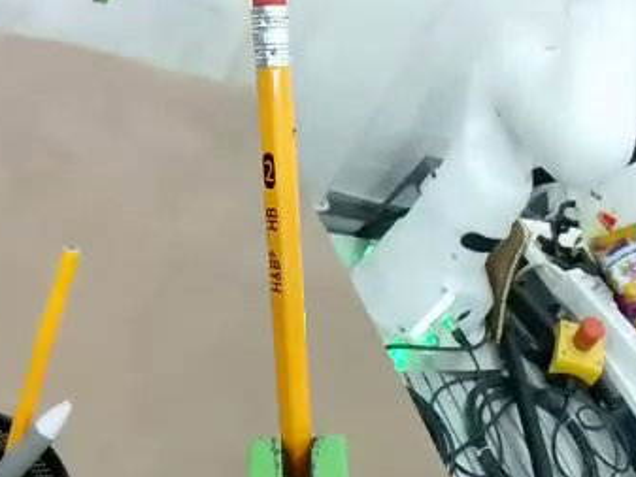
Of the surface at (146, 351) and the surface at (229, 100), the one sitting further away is the surface at (229, 100).
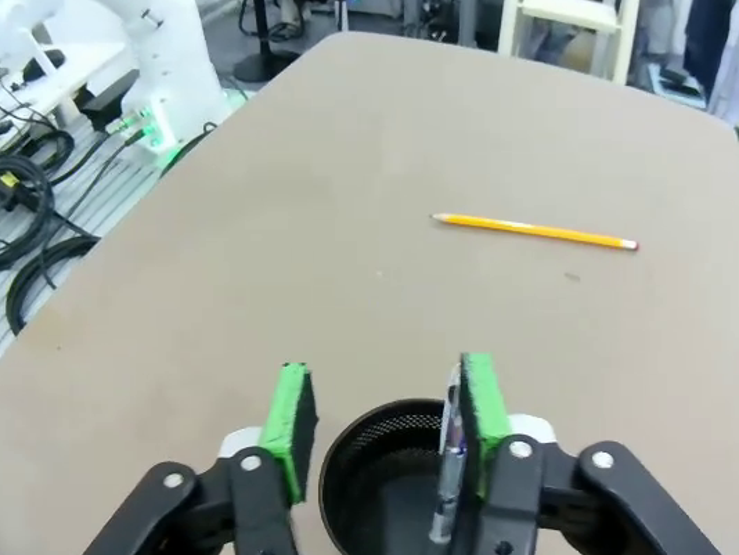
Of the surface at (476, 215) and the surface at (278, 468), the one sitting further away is the surface at (476, 215).
